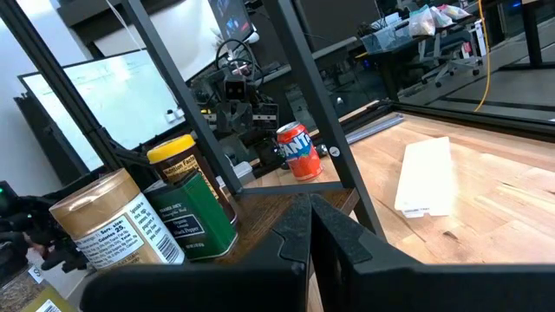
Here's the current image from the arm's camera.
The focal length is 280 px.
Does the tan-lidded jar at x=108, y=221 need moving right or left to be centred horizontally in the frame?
right
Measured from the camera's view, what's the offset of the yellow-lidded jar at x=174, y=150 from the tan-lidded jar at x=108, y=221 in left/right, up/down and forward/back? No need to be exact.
right: 1 inch; up: 2 inches; forward: 3 inches
